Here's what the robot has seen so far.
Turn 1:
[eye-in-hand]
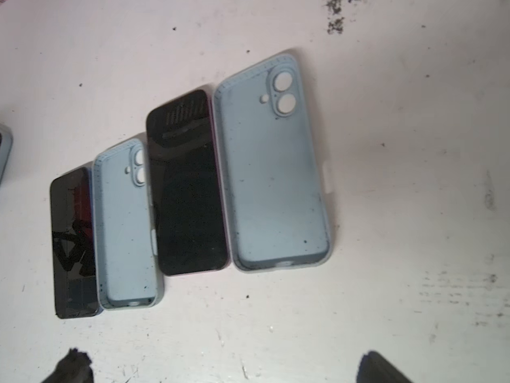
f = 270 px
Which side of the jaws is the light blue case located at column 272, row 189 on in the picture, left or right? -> Right.
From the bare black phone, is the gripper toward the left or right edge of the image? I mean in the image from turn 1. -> Right.
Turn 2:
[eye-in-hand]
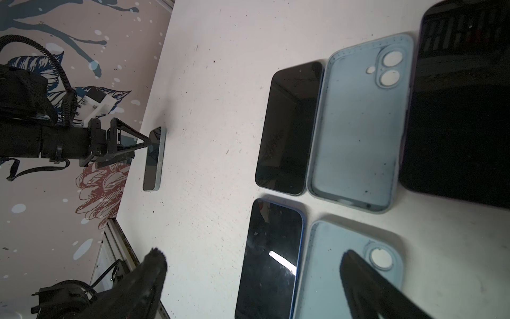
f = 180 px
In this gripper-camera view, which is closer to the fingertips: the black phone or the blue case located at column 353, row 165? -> The blue case.
